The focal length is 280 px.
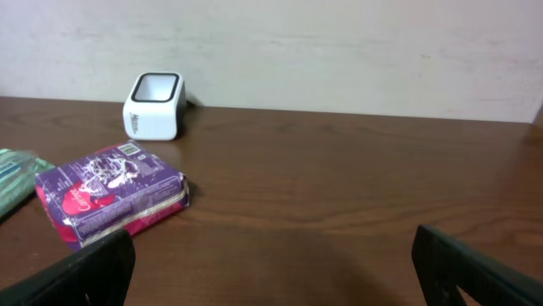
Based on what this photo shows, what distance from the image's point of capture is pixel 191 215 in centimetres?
33.4

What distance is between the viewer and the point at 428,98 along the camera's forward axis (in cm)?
60.4

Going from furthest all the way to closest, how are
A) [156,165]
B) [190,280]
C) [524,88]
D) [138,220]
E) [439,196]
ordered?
[524,88] → [439,196] → [156,165] → [138,220] → [190,280]

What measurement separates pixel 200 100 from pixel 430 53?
1.609 feet

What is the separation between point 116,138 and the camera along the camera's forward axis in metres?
0.485

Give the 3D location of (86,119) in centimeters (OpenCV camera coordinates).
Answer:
(-37.1, -6.7, 54.8)

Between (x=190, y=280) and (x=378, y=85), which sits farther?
(x=378, y=85)

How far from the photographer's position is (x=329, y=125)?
1.842 feet

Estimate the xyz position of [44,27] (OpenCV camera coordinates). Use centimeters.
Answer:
(-45.7, -25.2, 54.9)

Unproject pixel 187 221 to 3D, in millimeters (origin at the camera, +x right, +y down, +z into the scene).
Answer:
(-99, 80, 325)

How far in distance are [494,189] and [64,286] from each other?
0.504 m

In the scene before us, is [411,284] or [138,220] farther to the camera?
[138,220]

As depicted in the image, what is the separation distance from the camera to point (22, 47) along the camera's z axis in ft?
1.869

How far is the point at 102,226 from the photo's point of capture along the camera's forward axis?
0.855 ft

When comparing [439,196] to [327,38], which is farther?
[327,38]

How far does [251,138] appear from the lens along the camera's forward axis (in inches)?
19.80

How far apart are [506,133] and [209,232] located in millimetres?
626

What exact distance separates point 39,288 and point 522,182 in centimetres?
56.3

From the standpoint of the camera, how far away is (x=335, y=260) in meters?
0.288

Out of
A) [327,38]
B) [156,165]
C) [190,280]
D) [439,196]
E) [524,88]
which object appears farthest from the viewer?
[524,88]

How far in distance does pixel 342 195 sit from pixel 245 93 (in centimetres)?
33.5

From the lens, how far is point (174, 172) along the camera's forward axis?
1.040 feet

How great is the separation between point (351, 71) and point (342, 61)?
0.029 meters
